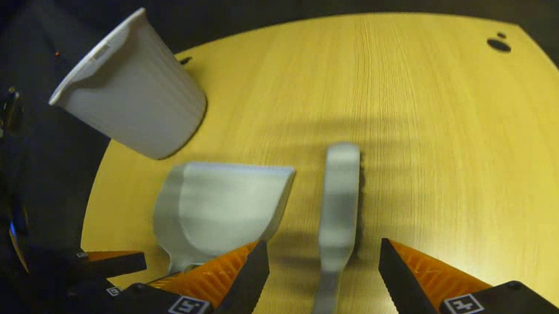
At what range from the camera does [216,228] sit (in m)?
0.273

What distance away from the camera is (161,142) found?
339 millimetres

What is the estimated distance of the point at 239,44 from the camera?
46.2 centimetres

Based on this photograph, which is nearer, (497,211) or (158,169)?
(497,211)

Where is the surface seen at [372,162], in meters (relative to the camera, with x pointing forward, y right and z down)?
(0.249, 0.103, 0.007)

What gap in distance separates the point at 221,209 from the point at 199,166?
0.081 m

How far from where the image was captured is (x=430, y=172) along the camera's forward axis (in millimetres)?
219

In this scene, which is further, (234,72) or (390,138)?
(234,72)

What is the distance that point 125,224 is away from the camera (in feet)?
1.191

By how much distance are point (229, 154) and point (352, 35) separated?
0.311 metres

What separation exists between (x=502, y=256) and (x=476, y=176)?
11.3cm

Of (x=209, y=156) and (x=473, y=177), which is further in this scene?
(x=209, y=156)

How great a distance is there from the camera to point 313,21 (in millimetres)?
414

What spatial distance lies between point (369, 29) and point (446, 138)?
272 millimetres

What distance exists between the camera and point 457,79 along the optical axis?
24.6cm

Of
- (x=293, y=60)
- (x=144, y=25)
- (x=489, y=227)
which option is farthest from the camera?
(x=293, y=60)

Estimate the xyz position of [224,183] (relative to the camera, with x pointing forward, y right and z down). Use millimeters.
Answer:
(296, -71, 39)

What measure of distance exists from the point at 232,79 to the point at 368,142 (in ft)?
0.911

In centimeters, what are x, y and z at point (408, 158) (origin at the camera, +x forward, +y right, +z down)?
(23.4, 14.4, 0.2)

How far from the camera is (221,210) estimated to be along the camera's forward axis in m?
0.282

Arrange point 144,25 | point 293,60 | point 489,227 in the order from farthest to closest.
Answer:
point 293,60, point 144,25, point 489,227

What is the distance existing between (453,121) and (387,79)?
0.113m

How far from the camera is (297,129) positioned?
0.305 metres
